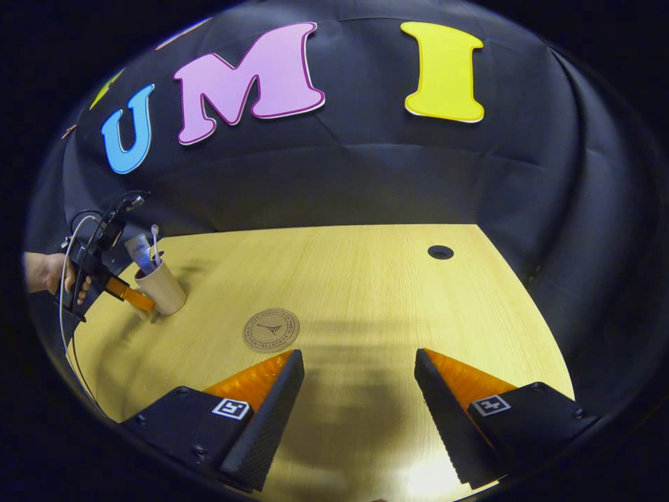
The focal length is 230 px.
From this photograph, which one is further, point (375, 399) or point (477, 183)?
point (477, 183)

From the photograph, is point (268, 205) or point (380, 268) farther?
point (268, 205)

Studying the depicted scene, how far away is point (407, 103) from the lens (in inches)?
12.78

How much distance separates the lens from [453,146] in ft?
1.220

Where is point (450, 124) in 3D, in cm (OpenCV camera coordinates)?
(22.6, -29.2, 33.6)

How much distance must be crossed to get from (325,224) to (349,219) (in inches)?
2.56

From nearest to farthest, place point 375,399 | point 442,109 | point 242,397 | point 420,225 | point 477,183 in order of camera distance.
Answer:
point 242,397 → point 375,399 → point 442,109 → point 477,183 → point 420,225

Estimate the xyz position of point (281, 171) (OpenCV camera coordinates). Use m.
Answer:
(-0.124, -0.206, 0.473)

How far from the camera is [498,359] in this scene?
0.195 meters

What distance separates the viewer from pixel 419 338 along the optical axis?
0.841 feet

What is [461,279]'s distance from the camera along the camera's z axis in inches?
13.52

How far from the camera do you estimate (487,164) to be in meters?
0.379

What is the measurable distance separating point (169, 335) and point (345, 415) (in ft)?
1.086

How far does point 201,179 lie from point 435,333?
0.648 m

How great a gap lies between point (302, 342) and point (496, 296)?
12.40 inches

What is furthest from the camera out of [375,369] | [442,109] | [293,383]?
[442,109]

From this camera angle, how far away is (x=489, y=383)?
0.074 metres

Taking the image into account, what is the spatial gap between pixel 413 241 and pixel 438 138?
0.862 ft

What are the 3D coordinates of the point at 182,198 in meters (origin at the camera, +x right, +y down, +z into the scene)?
(-0.465, -0.184, 0.552)

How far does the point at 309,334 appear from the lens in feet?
0.949

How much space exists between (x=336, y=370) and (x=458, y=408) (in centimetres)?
19.8

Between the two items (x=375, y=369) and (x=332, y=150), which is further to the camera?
(x=332, y=150)

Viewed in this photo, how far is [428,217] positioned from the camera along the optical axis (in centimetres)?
51.7
